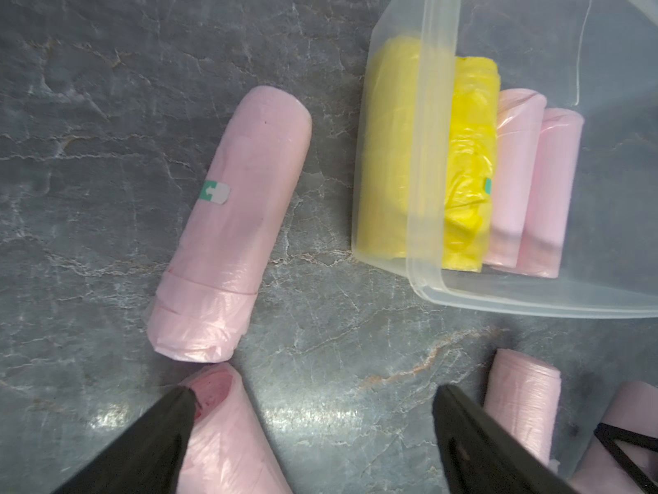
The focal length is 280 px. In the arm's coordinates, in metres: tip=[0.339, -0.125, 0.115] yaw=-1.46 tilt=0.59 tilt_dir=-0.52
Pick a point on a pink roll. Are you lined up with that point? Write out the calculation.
Pink roll: at (227, 431)
Where the gripper would land: (252, 320)
Gap right in the picture ≈ -0.021 m
Gap up in the picture ≈ -0.043 m
Picture right, in the arm's axes = (cos(yaw), sin(yaw)) = (cos(-1.46), sin(-1.46)) = (0.111, -0.994)
Picture up, in the arm's axes = (-sin(yaw), cos(yaw)) = (0.994, 0.111)
Move = gap right * picture right + gap up * picture up = -0.021 * (0.111, -0.994) + (-0.043) * (0.994, 0.111) = (-0.045, 0.016) m
Target = tip + move = (0.339, -0.125) + (-0.045, 0.016) = (0.294, -0.109) m
Length of the move = sqrt((-0.045)^2 + 0.016^2) = 0.048 m
Lined up (within 0.02 m)? 0.048 >= 0.02, so no
